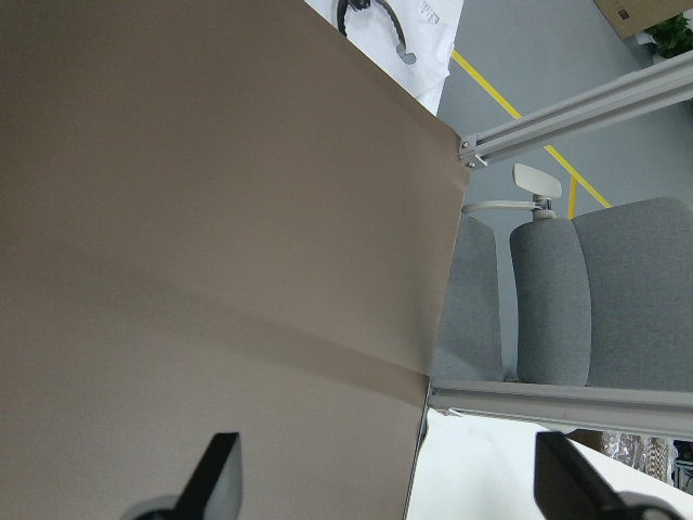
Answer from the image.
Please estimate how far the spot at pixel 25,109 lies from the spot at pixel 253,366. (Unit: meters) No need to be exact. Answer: About 0.25 meters apart.
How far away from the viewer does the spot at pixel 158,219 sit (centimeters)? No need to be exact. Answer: Estimated at 39 centimeters.
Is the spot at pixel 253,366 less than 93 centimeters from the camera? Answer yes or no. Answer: Yes
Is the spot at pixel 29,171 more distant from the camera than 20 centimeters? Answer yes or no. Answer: Yes
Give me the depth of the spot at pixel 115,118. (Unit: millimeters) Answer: Approximately 378 millimeters.
